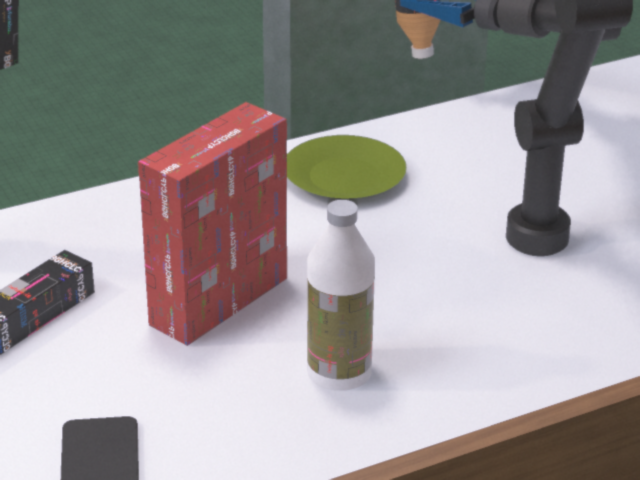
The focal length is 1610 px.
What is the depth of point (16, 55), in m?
2.165
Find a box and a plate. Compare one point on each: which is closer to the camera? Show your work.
Box: at (214, 221), depth ≈ 169.0 cm
Plate: at (345, 166), depth ≈ 204.3 cm
Depths: 169.0 < 204.3
Closer: box
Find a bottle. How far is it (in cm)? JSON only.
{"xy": [417, 29], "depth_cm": 221.1}
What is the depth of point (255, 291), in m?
1.798
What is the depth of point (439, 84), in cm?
344.3
